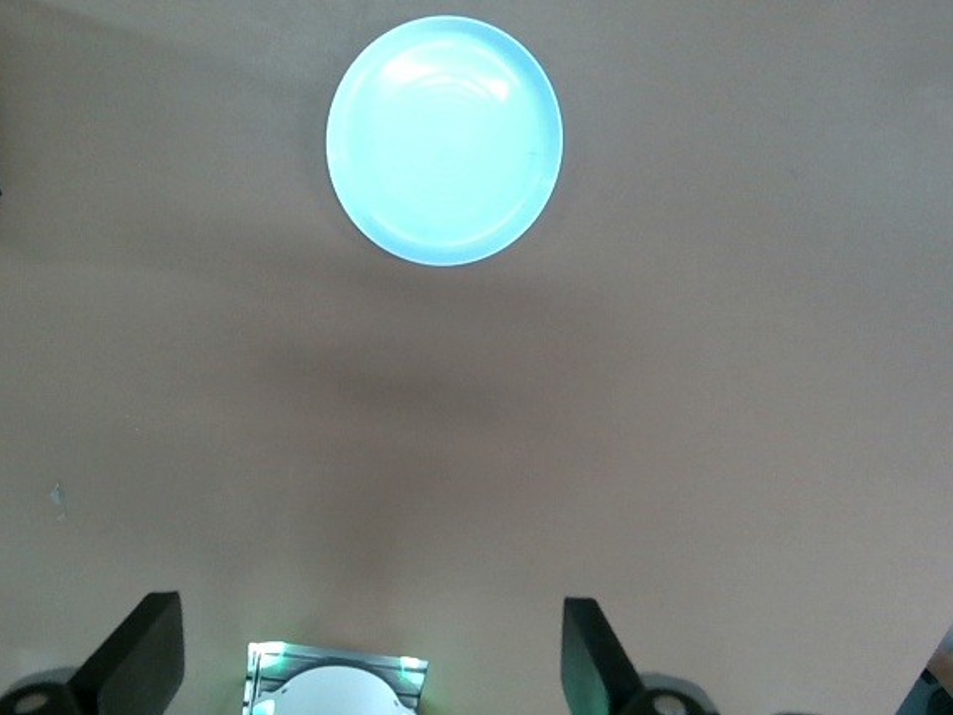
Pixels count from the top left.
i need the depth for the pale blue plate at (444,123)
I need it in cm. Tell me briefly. The distance from the camera to the pale blue plate at (444,123) is 51.4 cm.
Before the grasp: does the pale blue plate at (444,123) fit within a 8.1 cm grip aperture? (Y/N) N
